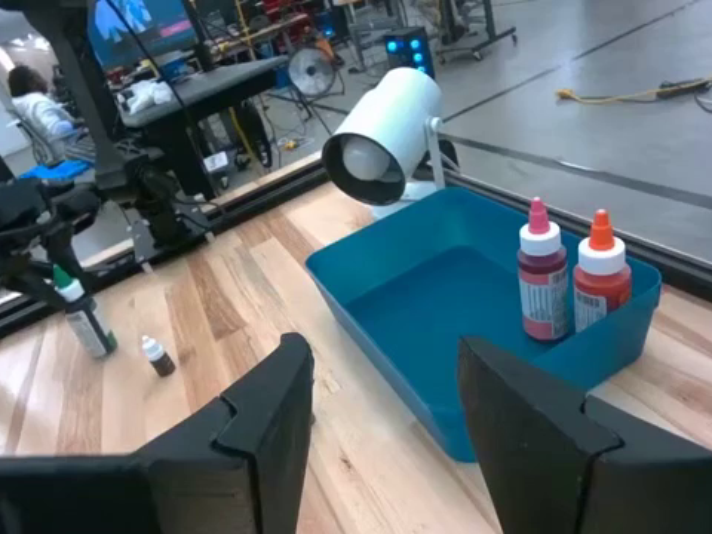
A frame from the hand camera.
(1) In the picture, would the blue tray at (416,276) be moved right or left to get to the bottle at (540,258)?
Solution: Right.
(2) Moving the blue tray at (416,276) toward the red cap at (600,235): is that a move to the left or to the right in this view?
Solution: Right.
(3) Along the gripper's pointing axis, does a displacement of 10 cm leave the fingertips short of the plane level with the red cap at (600,235)? (yes/no)
Solution: Yes.
(4) With respect to the camera, is the red cap at (600,235) moved farther or closer when it's brought to the blue tray at (416,276)?
Solution: Farther.
(5) What is the depth of the bottle relative to the blue tray at (416,276), as seen from the camera: farther or closer?
Solution: Closer.
